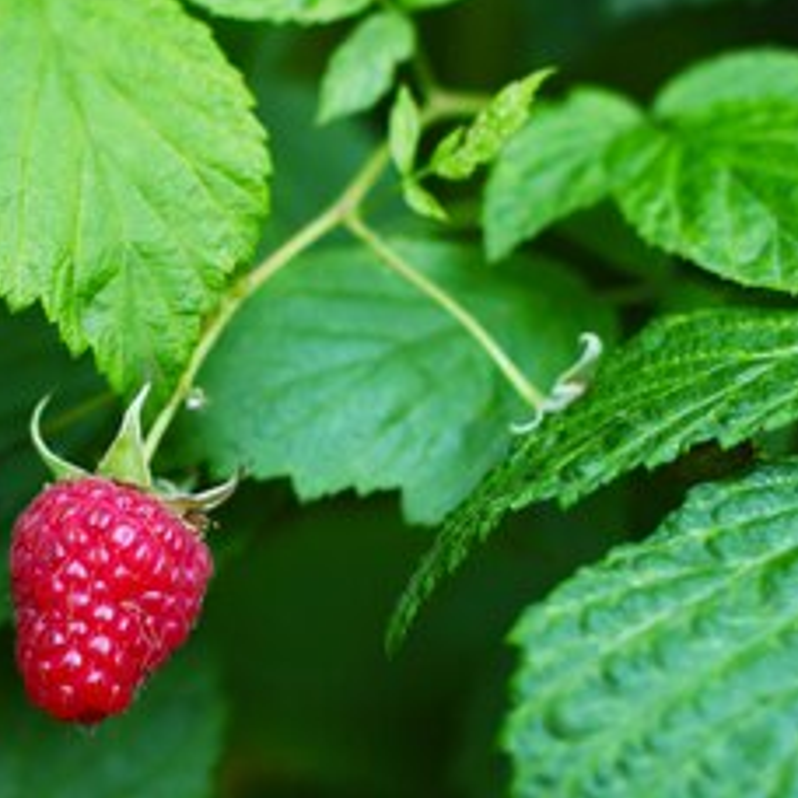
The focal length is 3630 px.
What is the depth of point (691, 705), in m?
0.307
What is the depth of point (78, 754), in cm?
41.8
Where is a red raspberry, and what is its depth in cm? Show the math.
Location: (99, 593)
Endpoints: (68, 722), (127, 488)
Apparent size = sqrt((127 - 68)^2 + (722 - 488)^2) = 241 px
True size ≈ 2.3 cm
Distance from the camera = focal length * true size / apparent size = 3630 * 2.3 / 241 = 34.6 cm
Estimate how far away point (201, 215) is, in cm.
35.2
